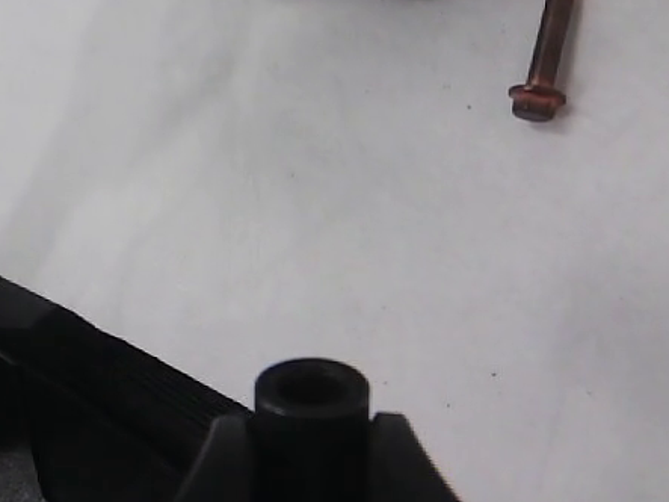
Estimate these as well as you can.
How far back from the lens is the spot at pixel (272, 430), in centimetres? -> 10.1 centimetres.
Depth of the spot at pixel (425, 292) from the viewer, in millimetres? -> 311 millimetres.
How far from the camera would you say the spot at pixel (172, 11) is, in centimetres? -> 41.4 centimetres.
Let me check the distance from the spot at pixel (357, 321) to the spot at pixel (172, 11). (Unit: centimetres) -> 21.1 centimetres.
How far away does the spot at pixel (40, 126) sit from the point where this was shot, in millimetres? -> 484 millimetres.
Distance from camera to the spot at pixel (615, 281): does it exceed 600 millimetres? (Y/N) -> N.
